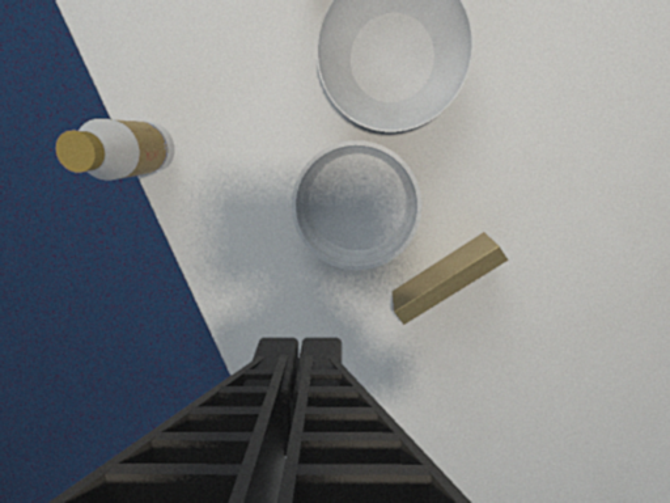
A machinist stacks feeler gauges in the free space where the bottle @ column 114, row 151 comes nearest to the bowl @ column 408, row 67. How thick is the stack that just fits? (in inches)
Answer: 6.2 inches
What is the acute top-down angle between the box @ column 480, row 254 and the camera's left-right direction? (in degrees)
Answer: 36 degrees
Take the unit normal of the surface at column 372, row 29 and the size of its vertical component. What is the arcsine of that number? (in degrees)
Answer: 89 degrees
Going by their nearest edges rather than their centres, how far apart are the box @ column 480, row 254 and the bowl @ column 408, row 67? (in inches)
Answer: 4.7 inches
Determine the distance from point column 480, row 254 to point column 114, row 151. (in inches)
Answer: 12.2 inches
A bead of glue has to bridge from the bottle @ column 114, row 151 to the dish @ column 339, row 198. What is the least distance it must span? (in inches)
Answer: 5.0 inches
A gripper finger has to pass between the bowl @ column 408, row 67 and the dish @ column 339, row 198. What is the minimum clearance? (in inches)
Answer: 0.5 inches
